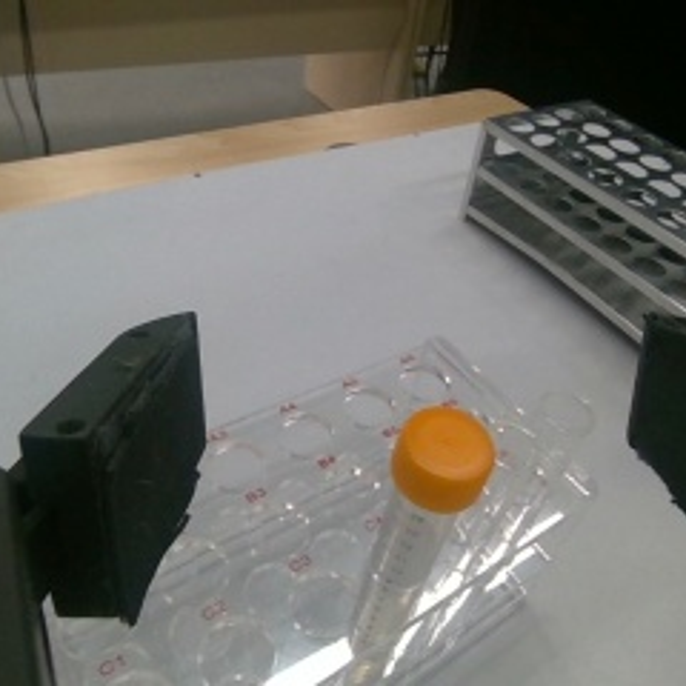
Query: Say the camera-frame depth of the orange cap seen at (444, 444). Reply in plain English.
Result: The z-distance from the camera to the orange cap seen at (444, 444) is 13.0 cm.
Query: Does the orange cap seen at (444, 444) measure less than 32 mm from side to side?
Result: yep
